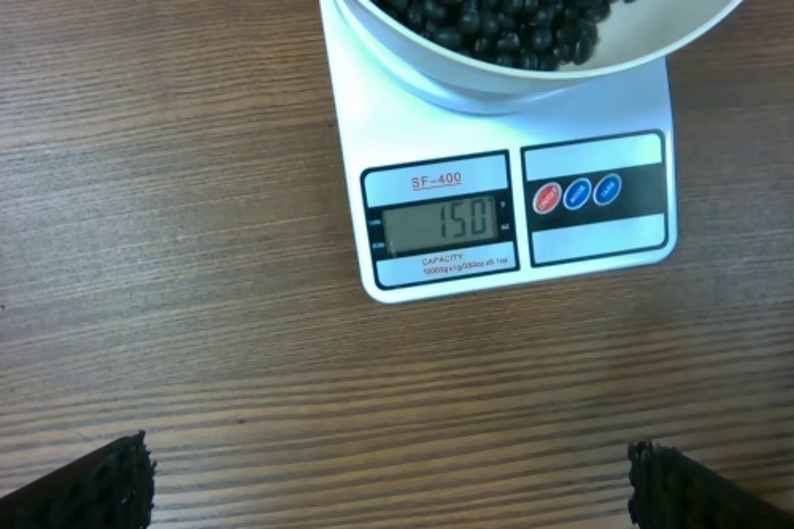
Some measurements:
Prompt: Is the white scale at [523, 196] positioned less than 30 cm from the arm's fingertips?
Response: yes

Prompt: Where does the white bowl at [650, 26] sit, left or right, with respect to the gripper? Tell me briefly.
Response: Right, that's it.

Prompt: The white bowl: does the gripper go up or down in its camera picture to point straight at it? Answer in a sentence.
Response: Nudge it up.

Prompt: What's the approach distance from the fingertips to the white bowl? I need it in cm. Tell me briefly.
Response: About 14.1 cm along the axis.

Prompt: Does the display lie on the left-hand or right-hand side of the gripper? Tell me briefly.
Response: Looks like right.

Prompt: How much more forward travel do the fingers need to be level with the display? I need it in cm. Tell me briefly.
Response: 15.5 cm in the pointing direction.

